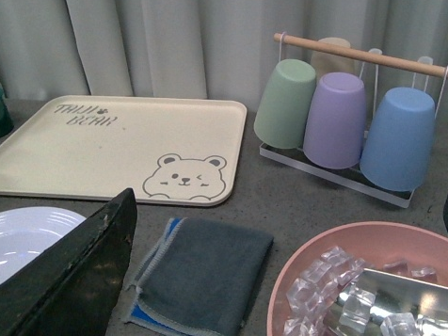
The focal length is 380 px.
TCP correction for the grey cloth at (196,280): 0.07 m to the left and 0.27 m down
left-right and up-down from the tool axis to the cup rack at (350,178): 0.13 m to the right and 0.26 m down
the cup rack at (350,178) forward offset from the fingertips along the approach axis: 0.33 m
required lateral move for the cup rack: right
